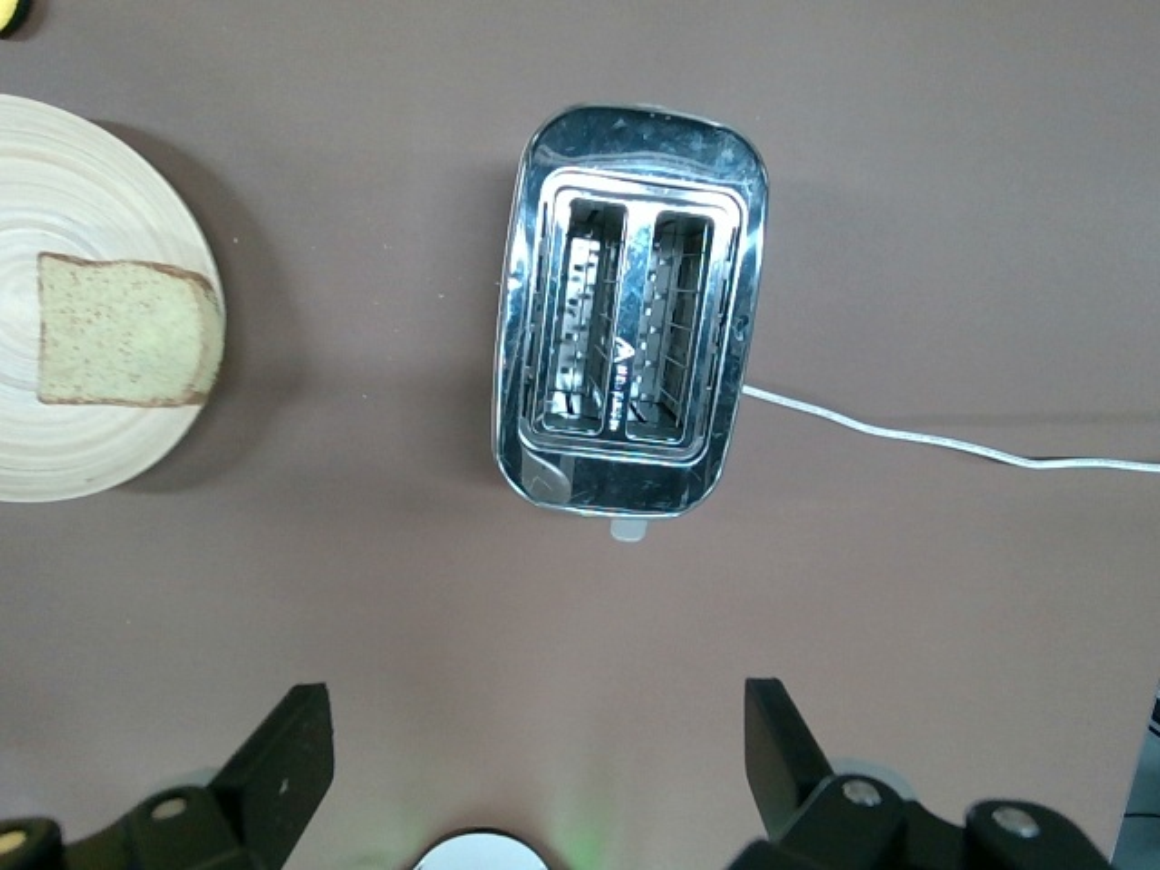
in camera coordinates (x forward, y right, z up), what is the position of the toaster? use millimetres. [425, 29, 78]
